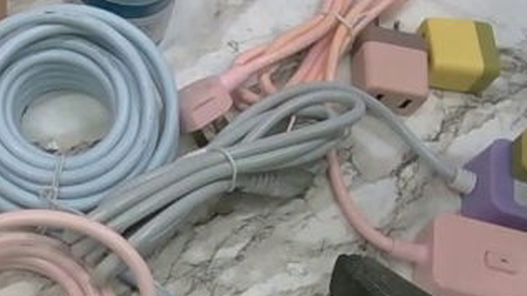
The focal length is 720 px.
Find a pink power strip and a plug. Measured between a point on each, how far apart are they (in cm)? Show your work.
Pink power strip: pixel (506, 273), depth: about 38.1 cm
Plug: pixel (462, 44), depth: about 44.7 cm
Difference across the image: about 13.5 cm
Depth difference = 44.7 - 38.1 = 6.6 cm
Straight-line distance = sqrt(difference across the image^2 + depth difference^2) = sqrt(13.5^2 + 6.6^2) = 15.0 cm
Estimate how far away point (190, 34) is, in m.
0.444
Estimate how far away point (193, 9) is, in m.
0.453
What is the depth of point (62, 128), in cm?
39.8
